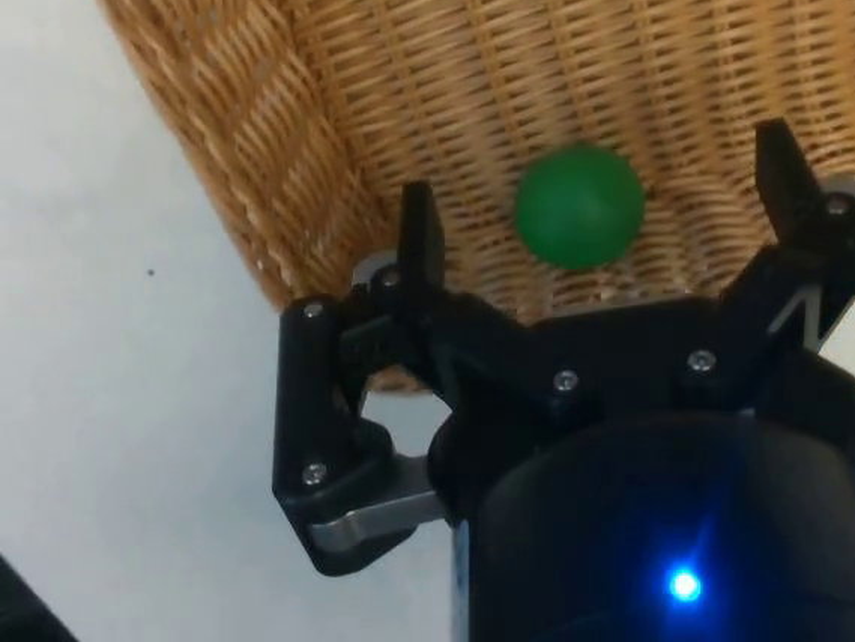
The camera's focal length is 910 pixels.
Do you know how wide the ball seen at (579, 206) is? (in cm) About 4.4 cm
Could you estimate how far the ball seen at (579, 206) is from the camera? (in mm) About 303 mm
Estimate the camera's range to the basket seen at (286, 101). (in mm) About 302 mm
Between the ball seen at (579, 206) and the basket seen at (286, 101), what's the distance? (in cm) About 10.3 cm
